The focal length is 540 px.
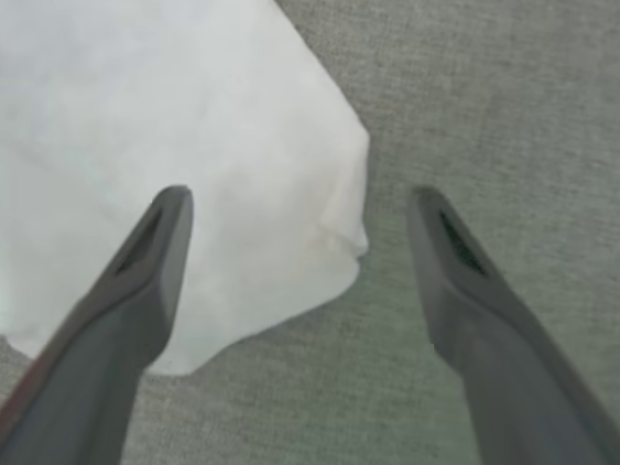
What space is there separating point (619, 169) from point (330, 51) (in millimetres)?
76

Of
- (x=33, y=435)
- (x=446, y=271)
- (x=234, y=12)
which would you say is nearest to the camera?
(x=33, y=435)

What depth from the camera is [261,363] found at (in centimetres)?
13.7

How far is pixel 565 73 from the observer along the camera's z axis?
0.129 metres

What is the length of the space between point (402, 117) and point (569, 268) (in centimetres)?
5.5

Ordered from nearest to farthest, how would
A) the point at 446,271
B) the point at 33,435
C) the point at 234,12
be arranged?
the point at 33,435 → the point at 446,271 → the point at 234,12

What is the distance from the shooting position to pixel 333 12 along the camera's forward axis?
4.95 inches

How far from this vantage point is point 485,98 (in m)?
0.129

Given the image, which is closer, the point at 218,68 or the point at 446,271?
the point at 446,271

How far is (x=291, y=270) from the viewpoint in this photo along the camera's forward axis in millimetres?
133

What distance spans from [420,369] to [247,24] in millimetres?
95

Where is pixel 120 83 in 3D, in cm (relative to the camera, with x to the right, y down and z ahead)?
(-4.6, -3.6, 12.5)

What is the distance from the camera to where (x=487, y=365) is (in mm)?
76

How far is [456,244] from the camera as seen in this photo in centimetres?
9.2

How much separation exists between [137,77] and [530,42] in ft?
0.315

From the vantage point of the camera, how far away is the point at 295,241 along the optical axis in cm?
13.2

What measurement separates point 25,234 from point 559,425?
0.119 metres

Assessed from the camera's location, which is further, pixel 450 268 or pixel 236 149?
pixel 236 149

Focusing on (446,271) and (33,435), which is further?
(446,271)

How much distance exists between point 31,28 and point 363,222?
0.307 feet

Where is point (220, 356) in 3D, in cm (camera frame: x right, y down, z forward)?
(-2.2, 3.1, 13.7)

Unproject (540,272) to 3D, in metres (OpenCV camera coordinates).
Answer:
(0.056, 0.010, 0.135)

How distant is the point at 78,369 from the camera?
0.072 meters
